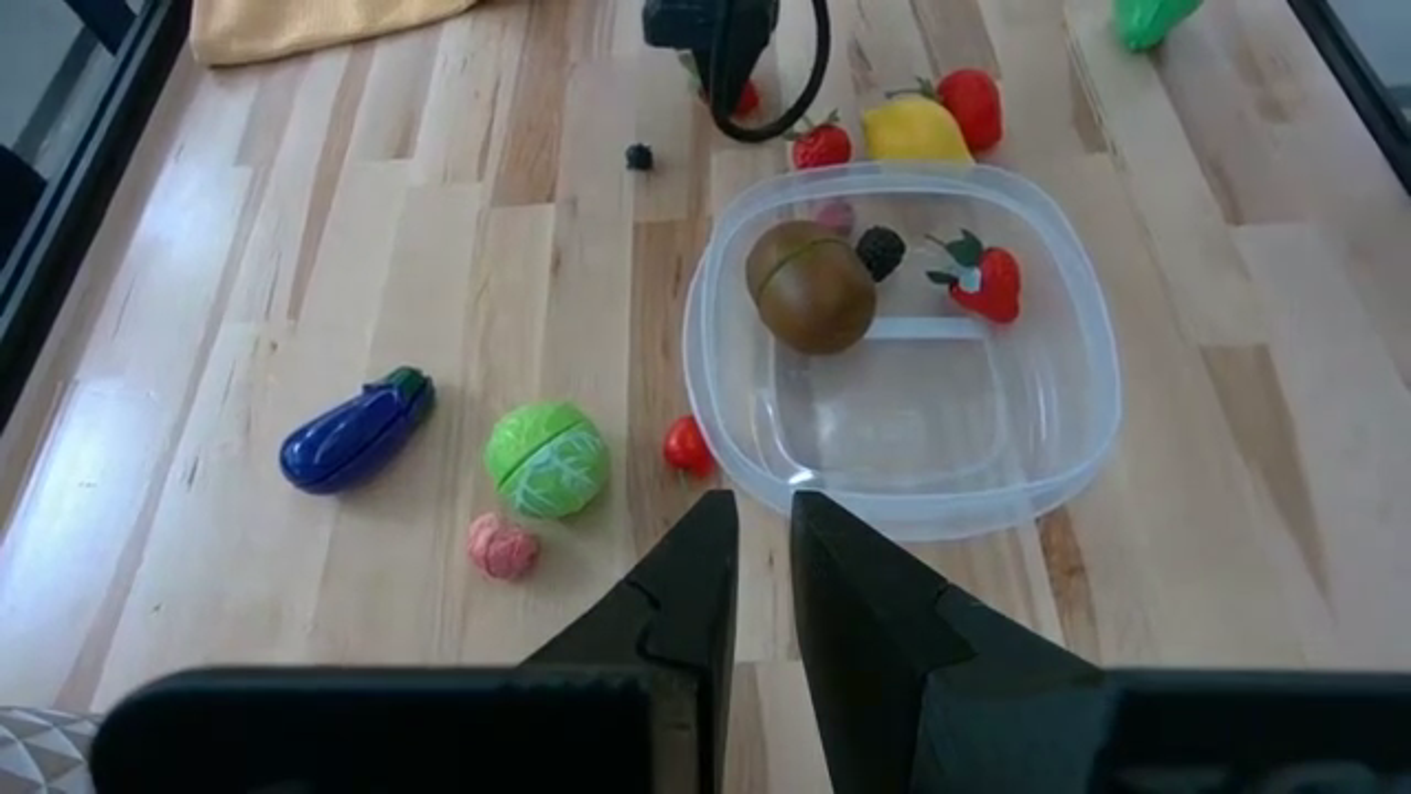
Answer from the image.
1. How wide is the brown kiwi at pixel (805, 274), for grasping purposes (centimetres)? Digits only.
5.0
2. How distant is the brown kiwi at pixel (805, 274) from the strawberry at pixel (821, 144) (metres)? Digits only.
0.098
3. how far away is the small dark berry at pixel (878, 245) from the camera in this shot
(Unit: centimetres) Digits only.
34.3
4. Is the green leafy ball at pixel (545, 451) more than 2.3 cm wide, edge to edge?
yes
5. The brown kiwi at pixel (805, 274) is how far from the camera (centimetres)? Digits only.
31.9
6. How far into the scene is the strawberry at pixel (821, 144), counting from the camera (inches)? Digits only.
14.8
